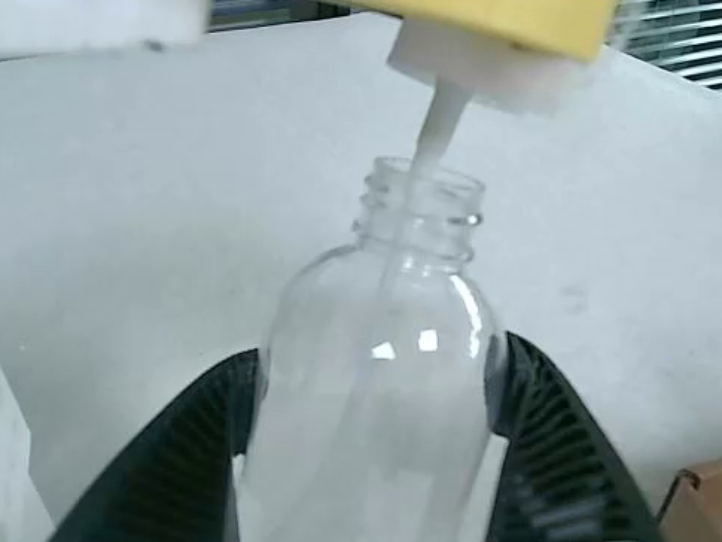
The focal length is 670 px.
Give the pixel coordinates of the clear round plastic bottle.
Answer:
(380, 329)

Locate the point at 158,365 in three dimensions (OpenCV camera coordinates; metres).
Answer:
(-0.079, 0.037, 0.266)

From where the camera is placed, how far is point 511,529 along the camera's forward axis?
8.8 cm

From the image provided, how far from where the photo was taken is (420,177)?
112 mm

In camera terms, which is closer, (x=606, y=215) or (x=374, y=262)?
(x=374, y=262)

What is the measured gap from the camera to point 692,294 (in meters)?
0.33

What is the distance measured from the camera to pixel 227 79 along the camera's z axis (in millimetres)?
497

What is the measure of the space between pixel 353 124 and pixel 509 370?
1.127 feet

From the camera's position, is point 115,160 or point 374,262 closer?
point 374,262

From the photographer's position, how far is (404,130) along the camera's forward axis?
443 mm

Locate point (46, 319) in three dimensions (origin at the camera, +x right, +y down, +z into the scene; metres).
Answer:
(-0.131, 0.020, 0.284)

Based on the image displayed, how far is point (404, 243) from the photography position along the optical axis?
0.381 feet

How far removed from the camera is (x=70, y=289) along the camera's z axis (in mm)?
300

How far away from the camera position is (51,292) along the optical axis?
298mm

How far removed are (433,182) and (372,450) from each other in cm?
4.9

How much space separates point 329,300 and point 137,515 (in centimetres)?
4.8

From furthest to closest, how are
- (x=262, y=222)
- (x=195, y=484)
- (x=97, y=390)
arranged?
(x=262, y=222)
(x=97, y=390)
(x=195, y=484)

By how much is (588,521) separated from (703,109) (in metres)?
0.49
